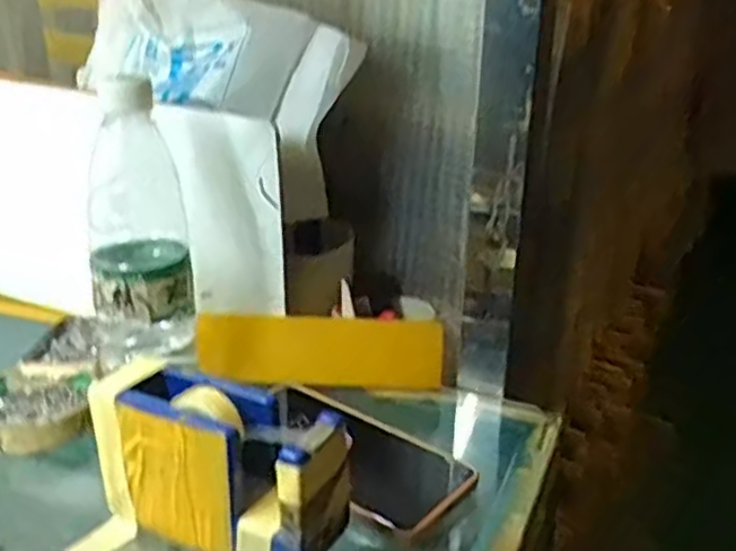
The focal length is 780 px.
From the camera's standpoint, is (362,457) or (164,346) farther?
(362,457)

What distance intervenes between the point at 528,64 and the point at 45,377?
39.8 cm

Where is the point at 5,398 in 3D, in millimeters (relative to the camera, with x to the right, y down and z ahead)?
(-258, 87, 556)

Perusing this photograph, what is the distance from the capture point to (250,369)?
0.599 metres

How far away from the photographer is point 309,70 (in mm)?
582

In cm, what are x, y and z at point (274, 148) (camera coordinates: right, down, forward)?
(-6.5, -8.8, 54.3)

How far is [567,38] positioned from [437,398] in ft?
0.888

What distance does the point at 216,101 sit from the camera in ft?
1.899

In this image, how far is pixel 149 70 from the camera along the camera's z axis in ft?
2.015

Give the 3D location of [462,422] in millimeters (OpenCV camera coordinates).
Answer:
(85, 133, 705)

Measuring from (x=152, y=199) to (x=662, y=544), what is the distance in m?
0.985

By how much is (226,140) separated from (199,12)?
12.2 centimetres

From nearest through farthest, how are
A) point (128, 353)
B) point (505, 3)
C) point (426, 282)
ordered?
point (505, 3)
point (128, 353)
point (426, 282)

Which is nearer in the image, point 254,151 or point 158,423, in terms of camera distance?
point 158,423

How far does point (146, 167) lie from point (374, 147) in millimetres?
214

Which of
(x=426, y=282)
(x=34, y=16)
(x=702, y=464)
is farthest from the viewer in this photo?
(x=702, y=464)

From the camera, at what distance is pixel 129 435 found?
1.350ft

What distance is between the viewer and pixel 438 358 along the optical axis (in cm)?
58.3

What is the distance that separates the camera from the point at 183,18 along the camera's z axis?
61.5 centimetres

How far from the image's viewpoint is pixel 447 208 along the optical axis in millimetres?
627

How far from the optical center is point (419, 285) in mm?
670

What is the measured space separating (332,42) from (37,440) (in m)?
0.340
